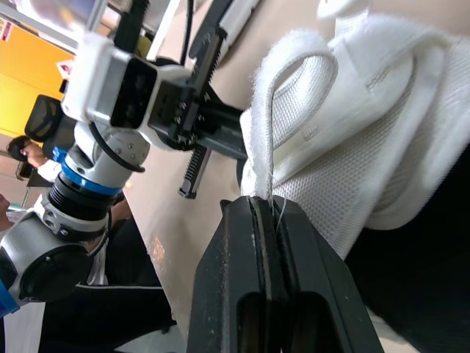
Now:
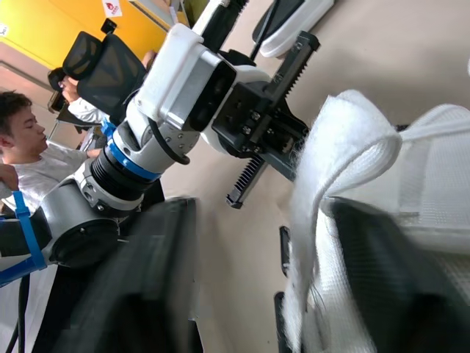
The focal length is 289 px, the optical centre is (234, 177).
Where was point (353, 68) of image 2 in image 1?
hidden
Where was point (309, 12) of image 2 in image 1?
[231, 23]
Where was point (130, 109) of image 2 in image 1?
[76, 132]
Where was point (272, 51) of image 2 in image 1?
hidden
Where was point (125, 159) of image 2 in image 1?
[81, 180]
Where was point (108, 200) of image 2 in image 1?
[70, 223]
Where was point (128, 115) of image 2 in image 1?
[77, 139]
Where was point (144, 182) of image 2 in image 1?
[104, 198]
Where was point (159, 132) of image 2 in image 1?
[108, 143]
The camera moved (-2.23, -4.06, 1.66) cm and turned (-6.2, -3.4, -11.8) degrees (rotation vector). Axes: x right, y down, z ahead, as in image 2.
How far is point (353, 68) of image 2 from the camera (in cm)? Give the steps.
Match in image 1: hidden, so can't triangulate
Depth ≈ 25.5 cm
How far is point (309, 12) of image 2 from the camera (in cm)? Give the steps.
Match in image 1: (231, 23)
Lens distortion: small
Corrected for the turn = (231, 23) rotated by (6.2, 3.4, 11.8) degrees = (286, -16)
Shift in y = -16 − 12 = -28 px
Pixels from centre = -16 − 177 = -193 px
Depth = (focal length × move down − pixels from centre × move ahead) ÷ shift = (289 × (-4.06) − (-193) × 1.66) ÷ (-28) = (-1173.34 − (-320.38)) ÷ (-28) = -852.96 ÷ (-28) = 30.5 cm
